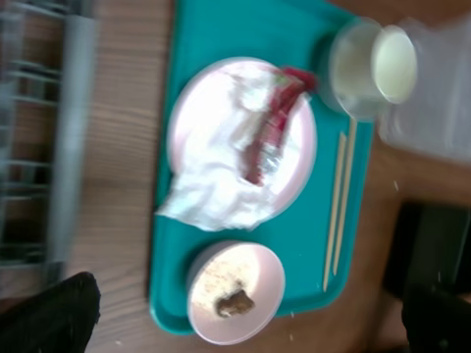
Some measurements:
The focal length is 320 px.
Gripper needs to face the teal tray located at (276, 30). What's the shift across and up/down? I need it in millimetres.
Shift it 29 millimeters right and 63 millimeters up.

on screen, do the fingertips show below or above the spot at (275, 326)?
The fingertips appear above the spot at (275, 326) in the picture.

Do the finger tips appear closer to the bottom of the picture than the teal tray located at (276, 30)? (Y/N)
Y.

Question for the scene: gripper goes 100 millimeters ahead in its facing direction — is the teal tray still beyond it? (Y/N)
Y

